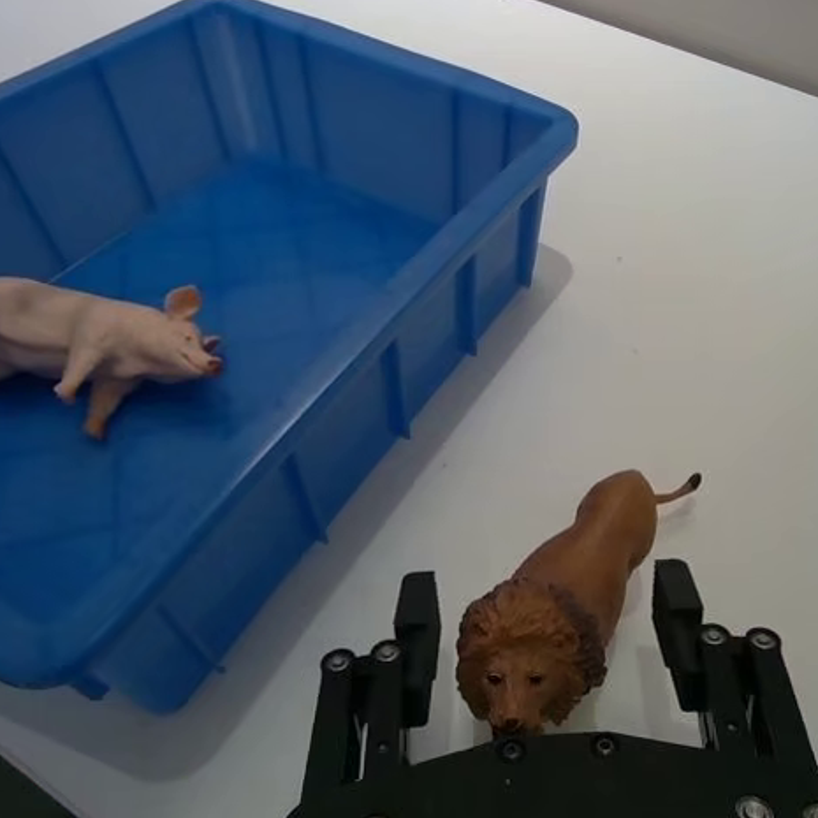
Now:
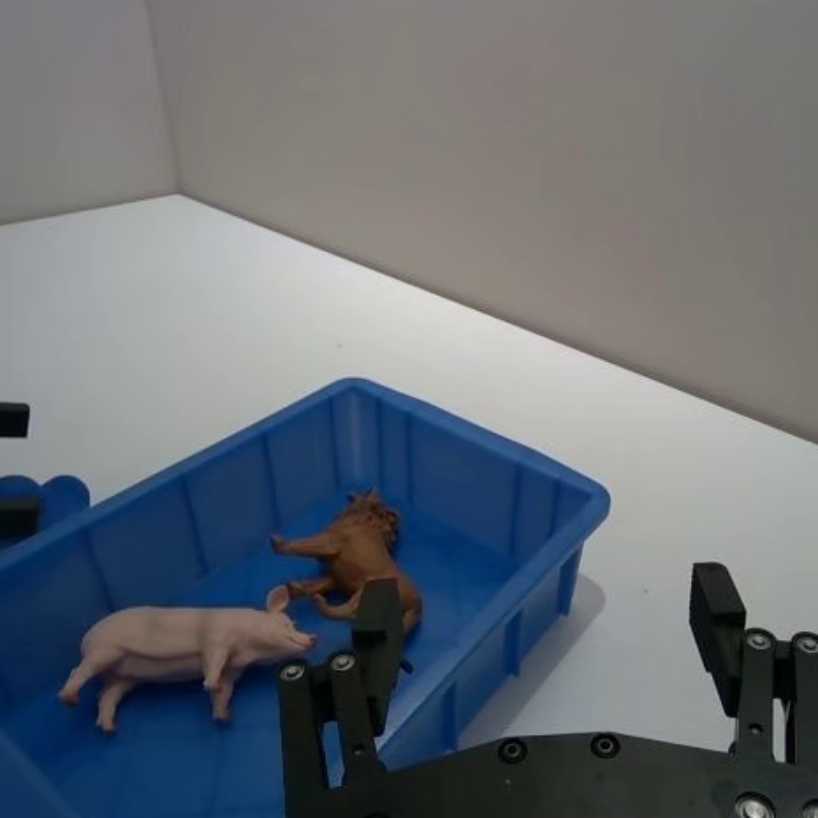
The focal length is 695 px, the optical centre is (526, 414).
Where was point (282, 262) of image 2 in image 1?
out of view
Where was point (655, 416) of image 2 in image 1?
[618, 66]
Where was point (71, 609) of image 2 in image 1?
out of view
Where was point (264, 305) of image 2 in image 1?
out of view
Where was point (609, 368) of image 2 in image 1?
[559, 13]
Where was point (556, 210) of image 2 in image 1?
out of view
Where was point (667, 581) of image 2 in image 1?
[643, 246]
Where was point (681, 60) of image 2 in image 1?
out of view
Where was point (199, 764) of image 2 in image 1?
[92, 475]
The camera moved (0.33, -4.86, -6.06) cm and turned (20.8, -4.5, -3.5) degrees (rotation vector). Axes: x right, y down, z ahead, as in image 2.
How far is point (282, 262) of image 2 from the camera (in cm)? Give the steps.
In image 1: out of view, so can't triangulate
Depth by eye: about 72.3 cm
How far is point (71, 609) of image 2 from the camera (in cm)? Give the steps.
In image 1: out of view, so can't triangulate
Depth by eye: about 29.1 cm
